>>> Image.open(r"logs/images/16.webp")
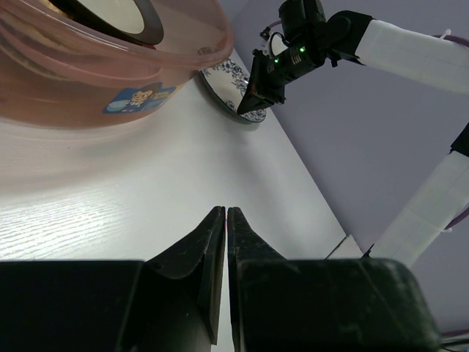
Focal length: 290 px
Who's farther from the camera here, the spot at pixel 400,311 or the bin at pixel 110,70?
the bin at pixel 110,70
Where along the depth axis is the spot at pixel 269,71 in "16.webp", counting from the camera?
53.6 centimetres
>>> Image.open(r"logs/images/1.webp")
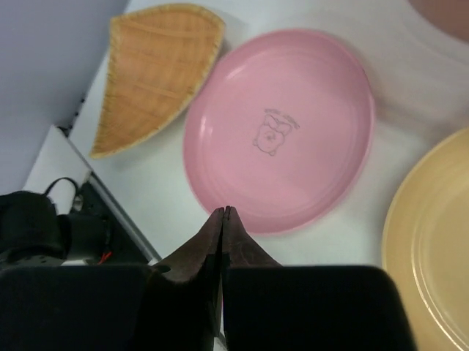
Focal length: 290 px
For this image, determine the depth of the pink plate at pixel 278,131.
28.9 centimetres
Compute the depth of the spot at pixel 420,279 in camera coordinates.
20.5 centimetres
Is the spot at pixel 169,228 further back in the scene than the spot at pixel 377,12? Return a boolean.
true
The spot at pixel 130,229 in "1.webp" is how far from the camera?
39.0 centimetres
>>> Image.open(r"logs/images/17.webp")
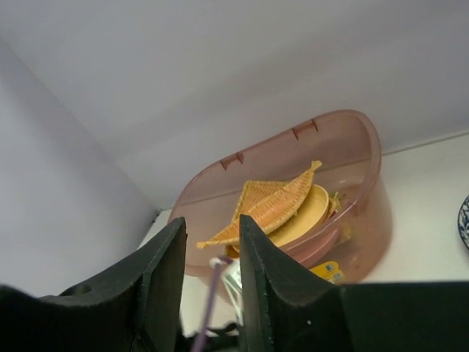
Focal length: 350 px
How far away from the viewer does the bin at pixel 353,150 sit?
67.5 centimetres
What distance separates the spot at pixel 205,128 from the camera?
87.9 centimetres
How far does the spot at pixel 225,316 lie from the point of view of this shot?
62.0 centimetres
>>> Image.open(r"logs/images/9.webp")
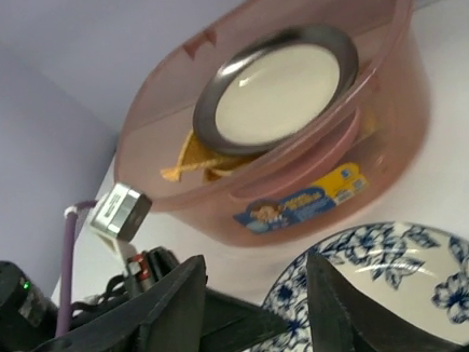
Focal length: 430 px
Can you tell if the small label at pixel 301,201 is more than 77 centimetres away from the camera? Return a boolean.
false
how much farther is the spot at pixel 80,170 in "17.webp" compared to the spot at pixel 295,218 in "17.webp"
36.6 centimetres
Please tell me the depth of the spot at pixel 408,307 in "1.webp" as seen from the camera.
20.1 centimetres
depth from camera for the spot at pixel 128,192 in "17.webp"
110.3 centimetres
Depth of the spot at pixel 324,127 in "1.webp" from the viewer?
26.5 centimetres
